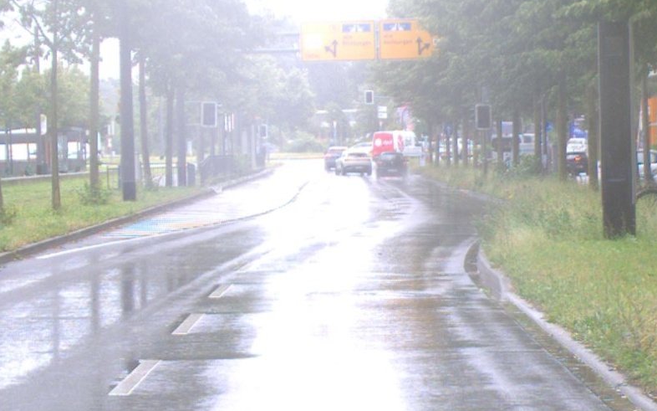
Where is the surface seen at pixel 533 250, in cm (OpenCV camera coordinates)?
(239, 53, 3337)

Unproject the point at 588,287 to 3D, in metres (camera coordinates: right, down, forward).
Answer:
(2.41, 0.75, 26.40)

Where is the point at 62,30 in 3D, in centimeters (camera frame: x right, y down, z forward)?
(-555, -361, 5977)

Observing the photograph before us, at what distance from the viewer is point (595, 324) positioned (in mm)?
22251

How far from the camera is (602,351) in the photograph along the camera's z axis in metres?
20.2

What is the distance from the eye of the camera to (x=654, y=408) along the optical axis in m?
17.7

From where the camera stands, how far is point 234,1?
3148 inches

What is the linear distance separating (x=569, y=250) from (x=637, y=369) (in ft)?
47.1

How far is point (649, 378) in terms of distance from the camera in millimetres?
17437

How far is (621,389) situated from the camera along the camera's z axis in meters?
20.3

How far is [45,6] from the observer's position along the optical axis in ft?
192

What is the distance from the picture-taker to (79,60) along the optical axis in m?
59.2

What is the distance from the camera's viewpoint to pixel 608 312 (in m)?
22.1
